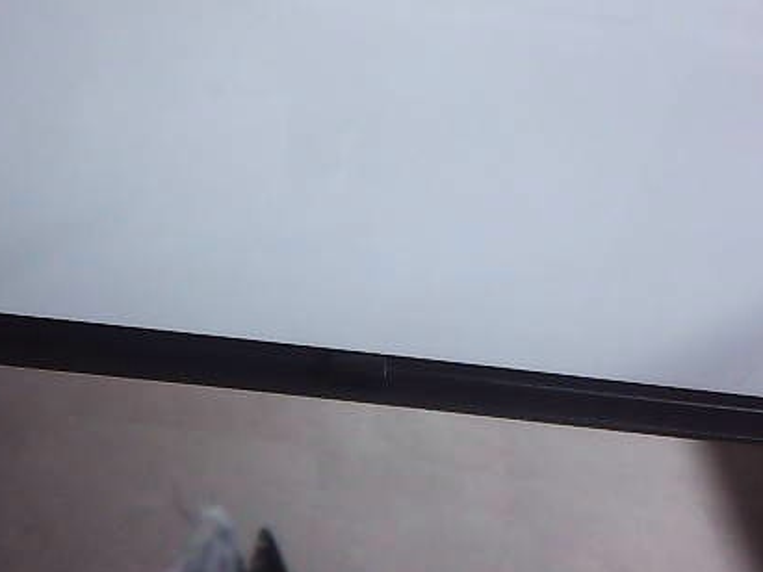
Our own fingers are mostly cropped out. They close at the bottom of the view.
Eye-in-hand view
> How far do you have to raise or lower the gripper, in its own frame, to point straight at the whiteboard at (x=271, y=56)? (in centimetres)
Down: 4.3 cm.
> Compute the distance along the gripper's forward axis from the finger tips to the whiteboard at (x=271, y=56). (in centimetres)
32.0 cm.
